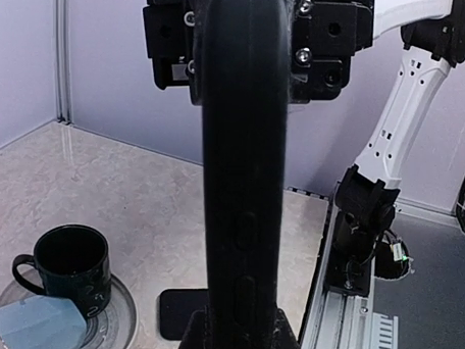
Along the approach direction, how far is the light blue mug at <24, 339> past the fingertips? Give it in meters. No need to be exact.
0.09 meters
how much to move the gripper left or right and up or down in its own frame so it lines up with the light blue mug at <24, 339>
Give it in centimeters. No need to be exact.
Left by 19 centimeters, down by 18 centimeters
